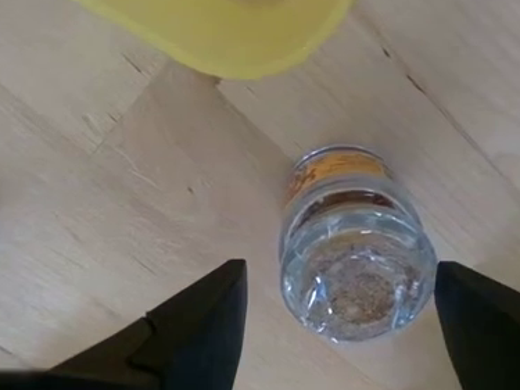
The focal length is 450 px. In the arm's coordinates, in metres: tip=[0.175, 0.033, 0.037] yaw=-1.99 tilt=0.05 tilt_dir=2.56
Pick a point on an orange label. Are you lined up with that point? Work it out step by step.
Orange label: at (339, 165)
Where the gripper would land: (348, 281)
Offset right in the image ≈ -0.001 m
Offset up in the image ≈ 0.017 m
Image right, in the arm's axes = (cos(yaw), sin(yaw)) = (cos(-1.99), sin(-1.99)) = (-0.407, -0.913)
Image up, in the arm's axes = (-sin(yaw), cos(yaw)) = (0.913, -0.407)
Move = offset right * image right + offset up * image up = -0.001 * (-0.407, -0.913) + 0.017 * (0.913, -0.407) = (0.016, -0.006) m
New position = tip + move = (0.175, 0.033) + (0.016, -0.006) = (0.191, 0.027) m
Distance to move = sqrt(0.016^2 + (-0.006)^2) = 0.017 m
Lined up (within 0.02 m)? 0.017 < 0.02, so yes
